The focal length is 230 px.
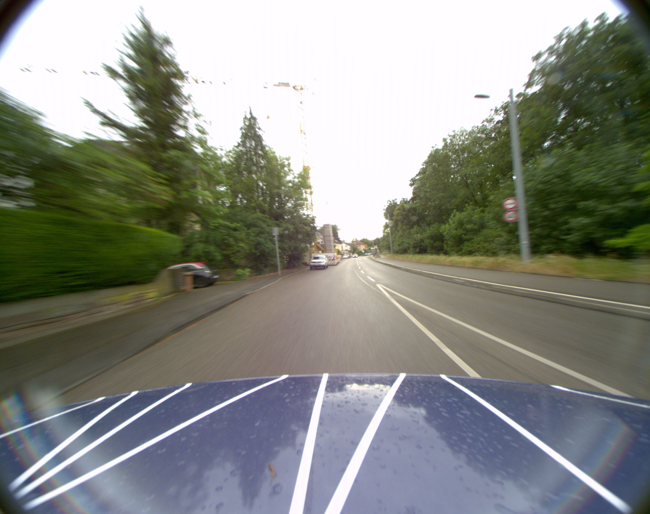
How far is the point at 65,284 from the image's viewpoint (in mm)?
5243

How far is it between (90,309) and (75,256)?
175cm

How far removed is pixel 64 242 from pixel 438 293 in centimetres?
1100

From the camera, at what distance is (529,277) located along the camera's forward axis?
394 inches

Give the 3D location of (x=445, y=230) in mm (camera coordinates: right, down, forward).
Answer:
(12151, -3015, 23255)

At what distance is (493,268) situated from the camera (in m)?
12.8

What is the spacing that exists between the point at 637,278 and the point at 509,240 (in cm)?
956

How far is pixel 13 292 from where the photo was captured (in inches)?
172

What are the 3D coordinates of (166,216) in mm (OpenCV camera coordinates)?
(-10329, -2750, 14715)

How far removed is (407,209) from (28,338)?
45.8m

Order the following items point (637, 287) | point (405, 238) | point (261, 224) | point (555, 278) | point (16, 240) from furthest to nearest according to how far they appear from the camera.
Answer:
1. point (405, 238)
2. point (261, 224)
3. point (555, 278)
4. point (637, 287)
5. point (16, 240)

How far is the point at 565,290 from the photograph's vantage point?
7354mm

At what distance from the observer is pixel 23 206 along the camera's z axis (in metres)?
6.83

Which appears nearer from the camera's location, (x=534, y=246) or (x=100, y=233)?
(x=100, y=233)

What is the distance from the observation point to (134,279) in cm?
720

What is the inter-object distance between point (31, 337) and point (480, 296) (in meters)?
11.9

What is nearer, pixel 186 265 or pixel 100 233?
pixel 100 233

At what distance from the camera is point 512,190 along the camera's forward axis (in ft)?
45.2

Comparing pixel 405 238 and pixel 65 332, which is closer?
pixel 65 332

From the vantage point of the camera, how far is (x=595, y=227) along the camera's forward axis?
10.0 metres

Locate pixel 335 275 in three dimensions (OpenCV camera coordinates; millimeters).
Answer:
(741, 1252, 17407)

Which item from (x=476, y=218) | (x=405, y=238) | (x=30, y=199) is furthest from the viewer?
(x=405, y=238)

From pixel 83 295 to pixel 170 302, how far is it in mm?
2739
